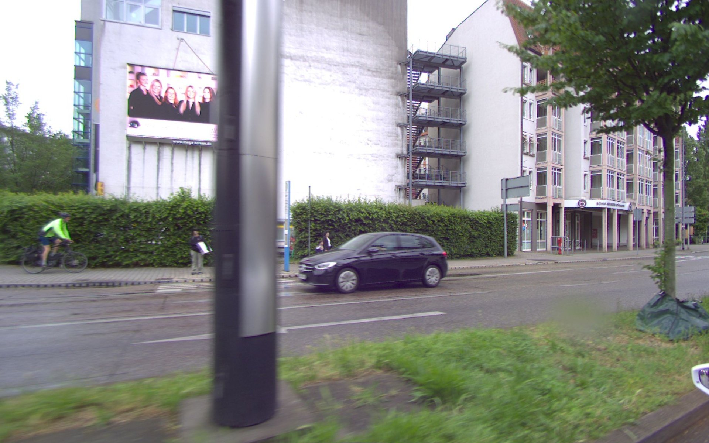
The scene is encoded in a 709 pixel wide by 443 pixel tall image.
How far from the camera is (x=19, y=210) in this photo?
551 inches

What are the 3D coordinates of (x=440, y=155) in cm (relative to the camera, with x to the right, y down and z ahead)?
(932, -738, 4070)

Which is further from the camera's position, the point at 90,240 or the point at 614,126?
the point at 90,240

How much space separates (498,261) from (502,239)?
14.8ft

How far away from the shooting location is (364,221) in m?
18.1

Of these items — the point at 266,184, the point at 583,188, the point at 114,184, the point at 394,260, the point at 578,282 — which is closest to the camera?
the point at 266,184

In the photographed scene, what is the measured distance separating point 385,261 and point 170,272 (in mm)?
7696

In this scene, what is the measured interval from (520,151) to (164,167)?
2880 centimetres

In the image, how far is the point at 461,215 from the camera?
21.5 meters

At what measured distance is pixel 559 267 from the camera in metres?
15.9

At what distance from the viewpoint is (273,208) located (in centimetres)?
242

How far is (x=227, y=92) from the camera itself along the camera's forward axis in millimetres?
2223

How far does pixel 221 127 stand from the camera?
7.34ft

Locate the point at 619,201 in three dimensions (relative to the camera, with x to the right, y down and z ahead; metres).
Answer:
(23.68, -2.02, 32.90)

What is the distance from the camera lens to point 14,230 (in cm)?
1399

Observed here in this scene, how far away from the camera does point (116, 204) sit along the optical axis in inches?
540

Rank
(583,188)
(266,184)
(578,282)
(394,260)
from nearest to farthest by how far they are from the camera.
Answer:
(266,184) < (394,260) < (578,282) < (583,188)

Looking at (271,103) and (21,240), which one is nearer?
(271,103)

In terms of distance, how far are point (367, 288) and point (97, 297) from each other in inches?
423

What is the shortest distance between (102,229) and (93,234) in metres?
1.95

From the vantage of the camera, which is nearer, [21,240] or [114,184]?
[21,240]

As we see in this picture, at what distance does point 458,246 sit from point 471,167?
15.8 m

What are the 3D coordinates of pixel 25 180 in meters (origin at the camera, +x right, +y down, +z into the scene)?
(-27.10, -3.40, 29.69)
